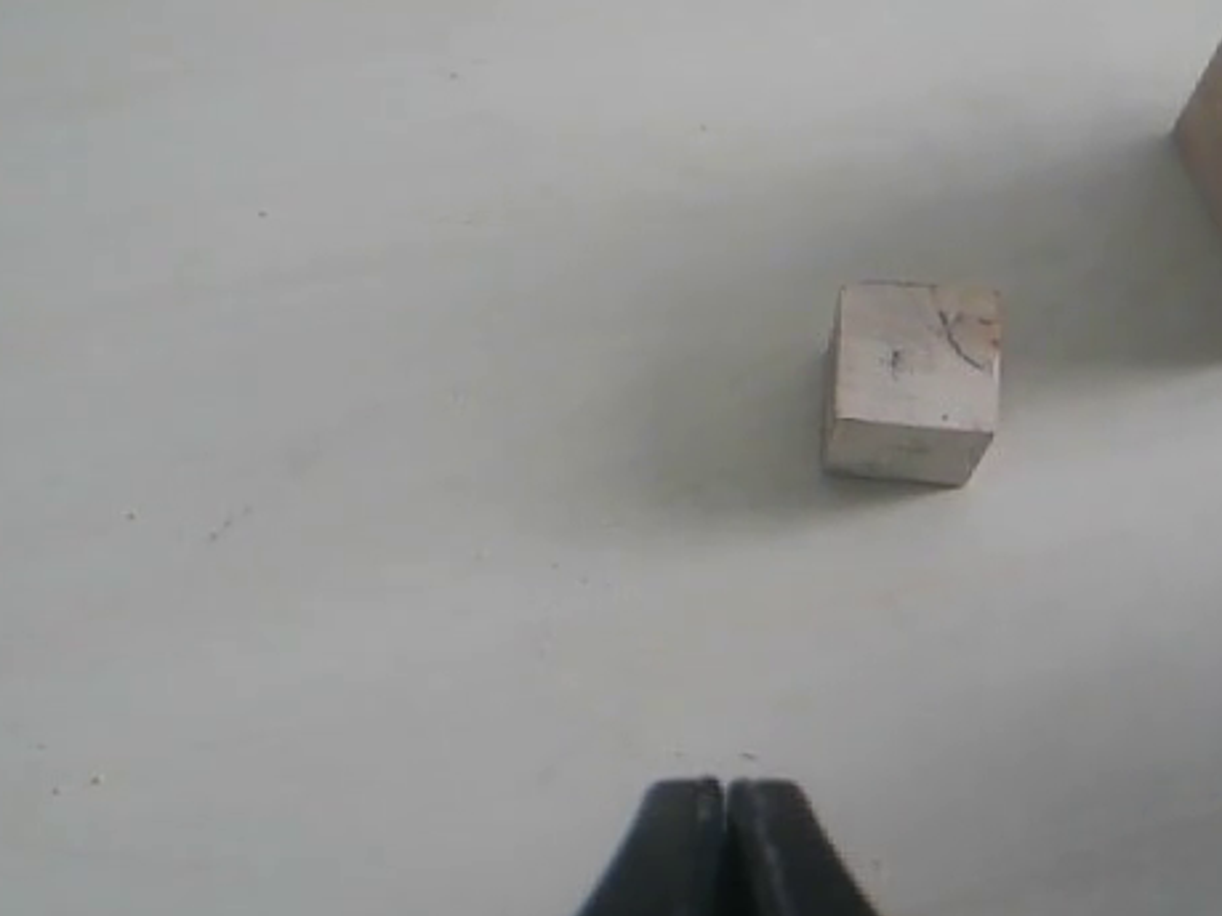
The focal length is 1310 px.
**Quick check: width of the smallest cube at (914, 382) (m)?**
0.041 m

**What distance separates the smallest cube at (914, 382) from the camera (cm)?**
32.2 cm

